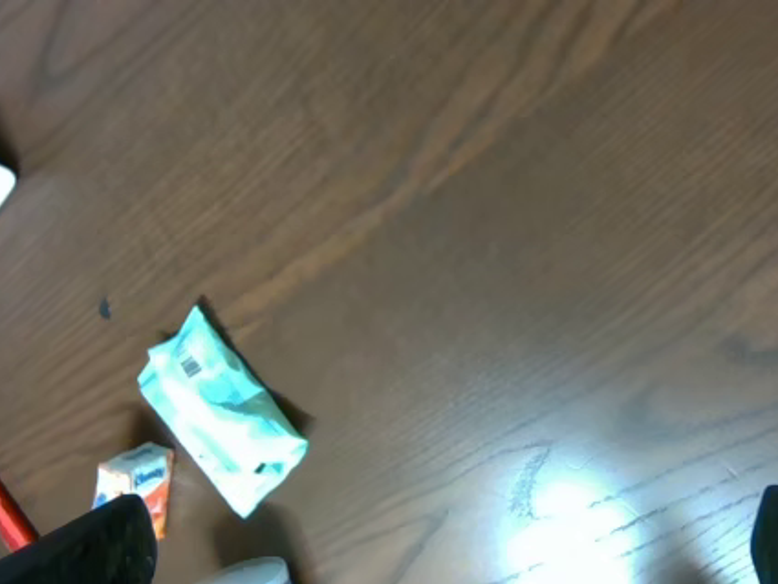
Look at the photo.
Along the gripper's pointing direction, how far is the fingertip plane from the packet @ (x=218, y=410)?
27.6 cm
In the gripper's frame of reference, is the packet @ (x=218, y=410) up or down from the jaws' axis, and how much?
15.2 cm down
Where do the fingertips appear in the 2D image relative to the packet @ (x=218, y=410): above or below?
below
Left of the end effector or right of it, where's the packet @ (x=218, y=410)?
left
